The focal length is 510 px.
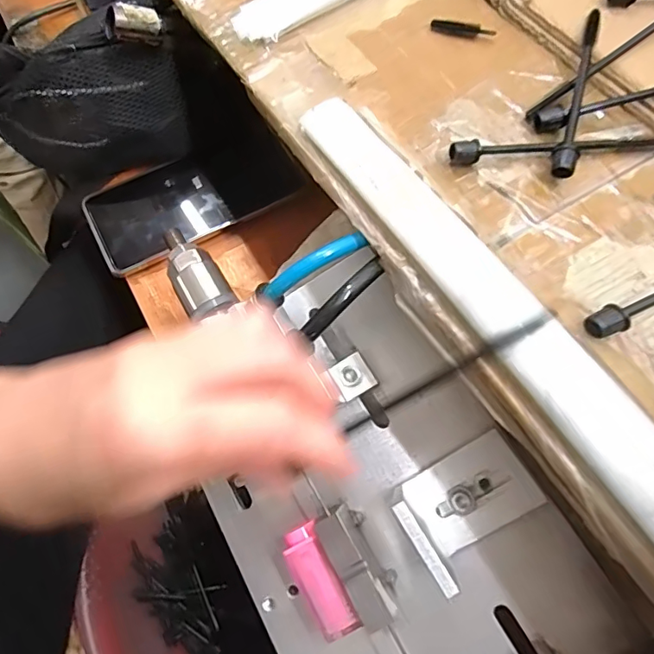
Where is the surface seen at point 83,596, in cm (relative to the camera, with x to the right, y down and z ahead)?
(-21.2, 22.9, 43.4)

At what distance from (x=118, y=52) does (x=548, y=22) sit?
267mm

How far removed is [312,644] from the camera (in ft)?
0.917

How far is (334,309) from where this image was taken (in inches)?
9.05

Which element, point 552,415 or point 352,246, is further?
point 352,246

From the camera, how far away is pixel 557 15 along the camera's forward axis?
27.4 centimetres

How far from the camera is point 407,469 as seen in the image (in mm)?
285

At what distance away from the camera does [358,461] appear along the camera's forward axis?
0.288 m

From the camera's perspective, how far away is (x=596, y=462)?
0.197m

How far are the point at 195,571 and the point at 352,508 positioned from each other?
11.86 inches

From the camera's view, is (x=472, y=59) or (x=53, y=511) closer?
(x=53, y=511)

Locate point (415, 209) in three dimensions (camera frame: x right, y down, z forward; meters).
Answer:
(0.037, -0.053, 0.226)

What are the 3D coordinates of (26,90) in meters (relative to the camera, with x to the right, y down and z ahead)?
(-0.209, -0.165, 0.307)

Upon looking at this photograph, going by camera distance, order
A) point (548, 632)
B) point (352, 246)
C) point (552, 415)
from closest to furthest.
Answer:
point (552, 415) < point (352, 246) < point (548, 632)

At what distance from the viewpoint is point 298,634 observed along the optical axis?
0.281m

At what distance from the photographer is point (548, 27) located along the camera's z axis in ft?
0.904

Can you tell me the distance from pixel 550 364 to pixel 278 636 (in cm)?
19.8

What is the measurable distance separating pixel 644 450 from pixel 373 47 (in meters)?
0.228

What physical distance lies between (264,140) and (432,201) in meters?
0.360

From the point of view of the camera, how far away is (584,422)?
7.85 inches

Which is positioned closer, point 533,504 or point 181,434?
point 181,434

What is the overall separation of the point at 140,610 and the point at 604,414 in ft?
1.531

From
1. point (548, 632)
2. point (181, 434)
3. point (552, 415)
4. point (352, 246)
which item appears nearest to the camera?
point (181, 434)
